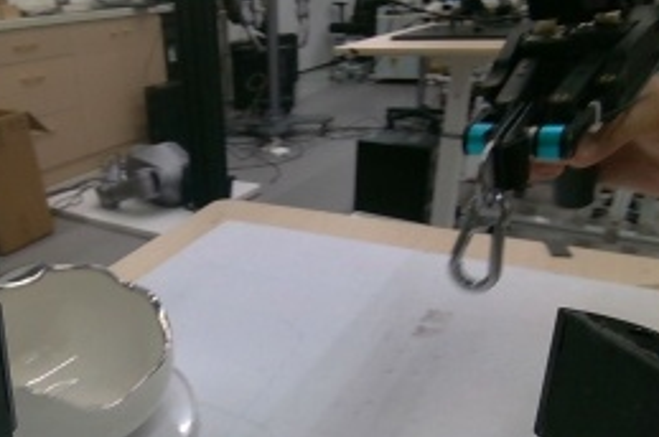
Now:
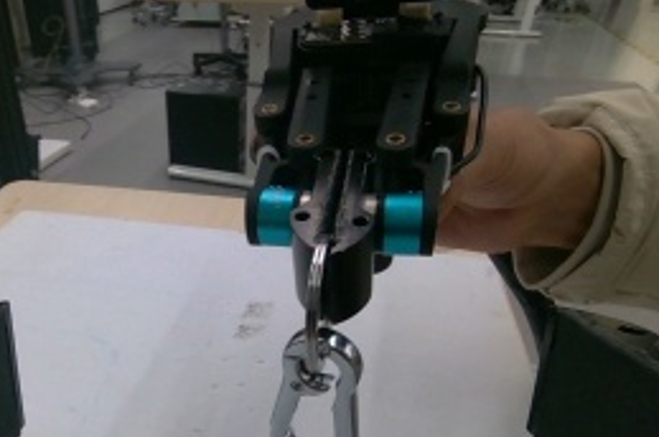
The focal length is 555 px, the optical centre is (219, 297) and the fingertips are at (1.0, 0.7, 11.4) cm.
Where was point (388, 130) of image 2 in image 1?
[559, 91]
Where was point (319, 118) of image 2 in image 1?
[520, 86]
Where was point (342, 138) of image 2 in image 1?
[528, 96]
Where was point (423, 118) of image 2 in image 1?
[587, 84]
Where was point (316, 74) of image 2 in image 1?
[528, 62]
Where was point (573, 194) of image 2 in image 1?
out of view
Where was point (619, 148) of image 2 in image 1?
out of view
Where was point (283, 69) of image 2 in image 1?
[506, 60]
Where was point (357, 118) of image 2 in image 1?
[546, 86]
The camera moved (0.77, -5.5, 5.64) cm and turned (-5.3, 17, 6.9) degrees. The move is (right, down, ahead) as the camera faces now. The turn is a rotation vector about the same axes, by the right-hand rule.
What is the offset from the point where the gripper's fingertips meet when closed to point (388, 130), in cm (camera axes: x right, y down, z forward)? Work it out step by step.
Match in image 1: (559, 91)
Lens distortion: small
Corrected for the turn = (559, 91) rotated by (5.3, -17, -6.9) degrees = (345, 31)
Disparity in y = 31 - 130 = -99 px
Pixels from centre = 31 - 297 = -266 px
Depth = (focal length * move down - pixels from centre * move ahead) / disparity = (555 * (-5.5) - (-266) * 5.64) / (-99) = (-3052.5 - (-1500.24)) / (-99) = -1552.26 / (-99) = 15.7 cm
Right of the camera = (x - centre x) * depth / focal length = (388 - 219) * 15.7 / 555 = 4.8 cm
Down from the camera = (y - centre y) * depth / focal length = (130 - 297) * 15.7 / 555 = -4.7 cm
Offset = (right, down, depth) - fingertips = (4.8, -4.7, 15.7) - (1.0, 0.7, 11.4) = (3.8, -5.4, 4.3) cm
Would the fingertips close on that exact spot? no
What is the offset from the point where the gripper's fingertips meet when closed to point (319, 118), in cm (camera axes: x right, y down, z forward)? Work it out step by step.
Match in image 1: (520, 86)
Lens distortion: small
Corrected for the turn = (520, 86) rotated by (5.3, -17, -6.9) degrees = (312, 26)
Disparity in y = 26 - 118 = -92 px
Pixels from centre = 26 - 297 = -271 px
Depth = (focal length * move down - pixels from centre * move ahead) / disparity = (555 * (-5.5) - (-271) * 5.64) / (-92) = (-3052.5 - (-1528.44)) / (-92) = -1524.06 / (-92) = 16.6 cm
Right of the camera = (x - centre x) * depth / focal length = (319 - 219) * 16.6 / 555 = 3.0 cm
Down from the camera = (y - centre y) * depth / focal length = (118 - 297) * 16.6 / 555 = -5.4 cm
Offset = (right, down, depth) - fingertips = (3.0, -5.4, 16.6) - (1.0, 0.7, 11.4) = (2.0, -6.1, 5.2) cm
Would the fingertips close on that exact spot? no
